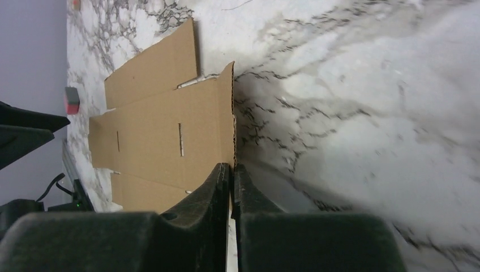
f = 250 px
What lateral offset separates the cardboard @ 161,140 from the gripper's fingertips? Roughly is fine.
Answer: Maybe 8 cm to the left.
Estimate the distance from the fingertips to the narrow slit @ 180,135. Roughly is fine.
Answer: That's about 9 cm.
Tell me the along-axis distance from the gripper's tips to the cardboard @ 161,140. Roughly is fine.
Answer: 8 cm more.
